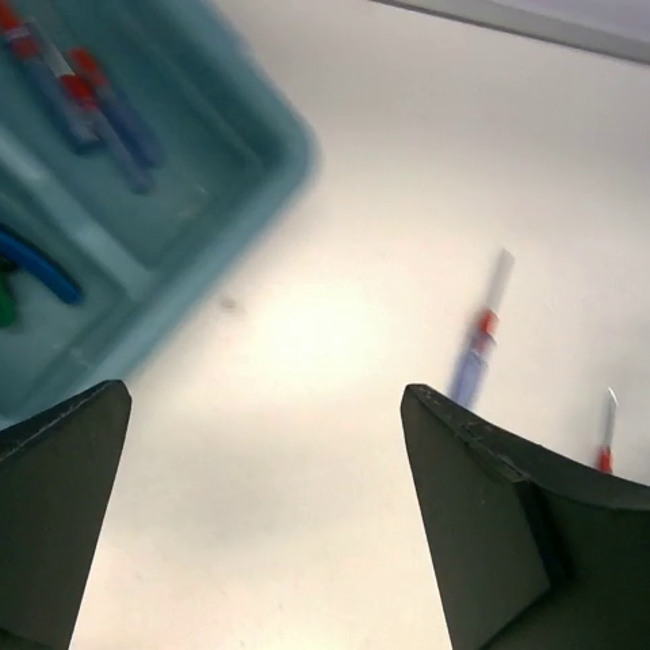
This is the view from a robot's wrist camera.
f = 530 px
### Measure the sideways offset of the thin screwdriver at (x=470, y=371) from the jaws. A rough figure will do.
right: 169 mm

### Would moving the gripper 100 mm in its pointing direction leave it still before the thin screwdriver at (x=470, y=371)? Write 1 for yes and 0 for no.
1

